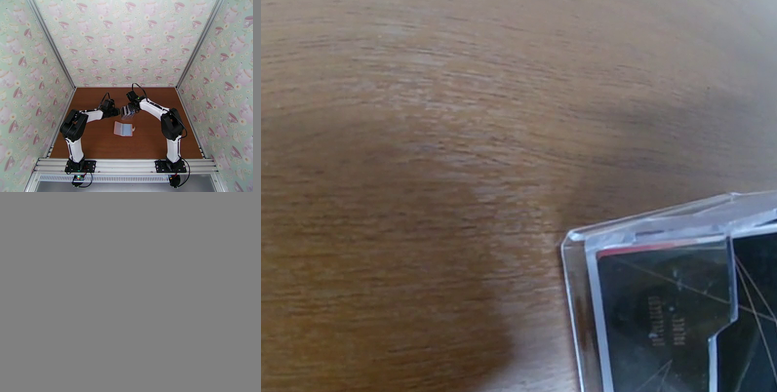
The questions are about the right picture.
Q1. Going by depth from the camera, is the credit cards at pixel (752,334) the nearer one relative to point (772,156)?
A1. yes

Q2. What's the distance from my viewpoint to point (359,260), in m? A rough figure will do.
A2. about 0.09 m

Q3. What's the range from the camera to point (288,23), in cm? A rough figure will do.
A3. about 8 cm

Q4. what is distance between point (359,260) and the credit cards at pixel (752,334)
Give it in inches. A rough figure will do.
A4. about 4 in

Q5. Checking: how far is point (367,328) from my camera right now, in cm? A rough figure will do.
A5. about 9 cm

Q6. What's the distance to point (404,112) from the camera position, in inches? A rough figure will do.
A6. about 4 in

